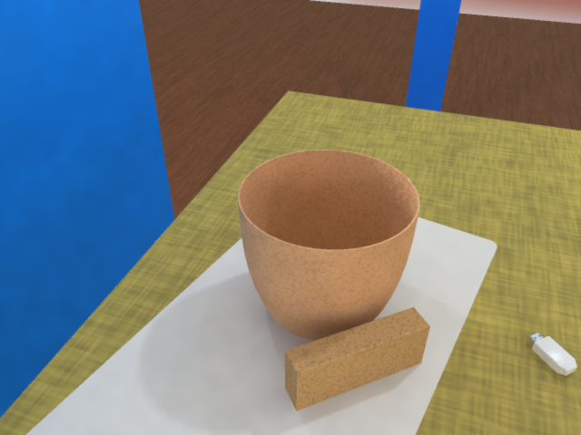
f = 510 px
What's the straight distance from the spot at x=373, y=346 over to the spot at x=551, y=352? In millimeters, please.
171 millimetres
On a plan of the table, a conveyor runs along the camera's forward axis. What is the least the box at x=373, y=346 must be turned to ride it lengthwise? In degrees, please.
67 deg
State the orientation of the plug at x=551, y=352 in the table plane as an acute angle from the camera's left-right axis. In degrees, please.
65 deg
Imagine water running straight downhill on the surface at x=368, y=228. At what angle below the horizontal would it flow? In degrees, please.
78 deg
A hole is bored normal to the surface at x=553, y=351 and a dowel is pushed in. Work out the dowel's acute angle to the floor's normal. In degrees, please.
1 deg
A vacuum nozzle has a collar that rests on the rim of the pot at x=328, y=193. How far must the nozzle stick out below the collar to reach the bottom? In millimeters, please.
125 millimetres
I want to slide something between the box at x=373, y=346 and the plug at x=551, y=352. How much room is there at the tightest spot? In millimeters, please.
106 millimetres
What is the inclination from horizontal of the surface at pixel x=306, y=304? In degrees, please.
82 deg
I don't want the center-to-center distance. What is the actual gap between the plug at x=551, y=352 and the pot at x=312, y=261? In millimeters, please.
130 millimetres
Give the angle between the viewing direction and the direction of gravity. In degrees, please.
54 deg
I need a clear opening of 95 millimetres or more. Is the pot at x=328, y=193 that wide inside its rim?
yes
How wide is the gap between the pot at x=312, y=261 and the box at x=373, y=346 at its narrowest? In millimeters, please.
11 millimetres
